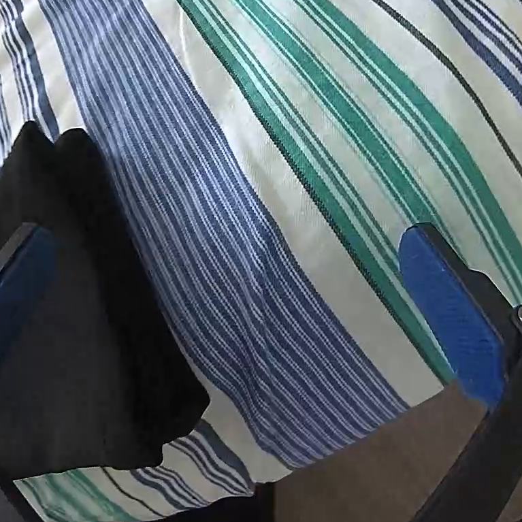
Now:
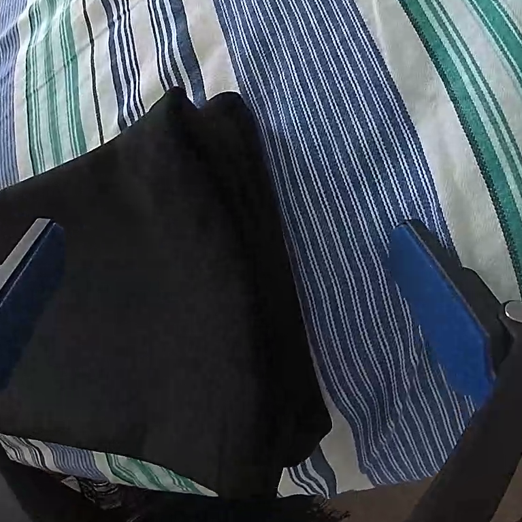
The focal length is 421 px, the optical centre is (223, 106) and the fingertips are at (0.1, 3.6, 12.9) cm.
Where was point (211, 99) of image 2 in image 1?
[62, 138]
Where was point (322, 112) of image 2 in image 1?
[149, 132]
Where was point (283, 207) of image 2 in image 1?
[128, 215]
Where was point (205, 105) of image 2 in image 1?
[57, 143]
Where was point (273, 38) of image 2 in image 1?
[109, 84]
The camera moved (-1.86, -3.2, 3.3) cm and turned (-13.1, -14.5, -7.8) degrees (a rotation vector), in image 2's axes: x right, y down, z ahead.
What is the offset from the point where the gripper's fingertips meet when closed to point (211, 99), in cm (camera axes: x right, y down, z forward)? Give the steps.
Same point in image 1: (62, 138)
Lens distortion: small
Corrected for the turn = (62, 138) rotated by (13.1, 14.5, 7.8) degrees = (178, 28)
Shift in y = 28 - 99 = -71 px
Pixels from centre = 28 - 106 = -78 px
Depth = (focal length · move down - pixels from centre · move ahead) / shift = (421 · (-3.2) - (-78) · 3.3) / (-71) = (-1347.2 - (-257.4)) / (-71) = -1089.8 / (-71) = 15.3 cm
Right of the camera = (x - centre x) · depth / focal length = (211 - 223) · 15.3 / 421 = -0.4 cm
Down from the camera = (y - centre y) · depth / focal length = (99 - 106) · 15.3 / 421 = -0.3 cm
From the fingertips = (right, down, depth) - fingertips = (-0.4, -0.3, 15.3) - (0.1, 3.6, 12.9) = (-0.5, -3.9, 2.4) cm
If I closed now, would that point be between the fingertips? no
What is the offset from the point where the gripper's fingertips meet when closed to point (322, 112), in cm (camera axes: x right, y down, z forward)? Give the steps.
Same point in image 1: (149, 132)
Lens distortion: small
Corrected for the turn = (149, 132) rotated by (13.1, 14.5, 7.8) degrees = (260, 32)
Shift in y = 32 - 112 = -80 px
Pixels from centre = 32 - 106 = -74 px
Depth = (focal length · move down - pixels from centre · move ahead) / shift = (421 · (-3.2) - (-74) · 3.3) / (-80) = (-1347.2 - (-244.2)) / (-80) = -1103 / (-80) = 13.8 cm
Right of the camera = (x - centre x) · depth / focal length = (322 - 223) · 13.8 / 421 = 3.2 cm
Down from the camera = (y - centre y) · depth / focal length = (112 - 106) · 13.8 / 421 = 0.2 cm
From the fingertips = (right, down, depth) - fingertips = (3.2, 0.2, 13.8) - (0.1, 3.6, 12.9) = (3.1, -3.4, 0.9) cm
If I closed now, would that point be between the fingertips? no
